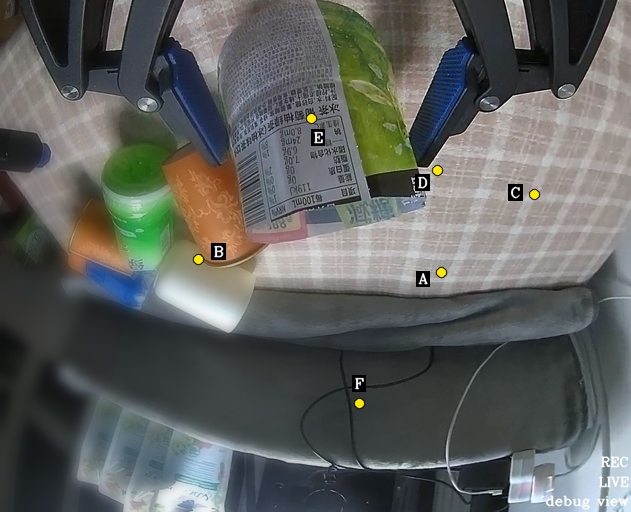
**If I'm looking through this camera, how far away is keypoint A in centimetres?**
28.3 cm

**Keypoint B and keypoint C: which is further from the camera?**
keypoint B

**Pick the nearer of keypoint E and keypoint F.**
keypoint E

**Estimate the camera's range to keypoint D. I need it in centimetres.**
19.7 cm

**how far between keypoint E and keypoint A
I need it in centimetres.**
24.6 cm

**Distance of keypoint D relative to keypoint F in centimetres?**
25.5 cm

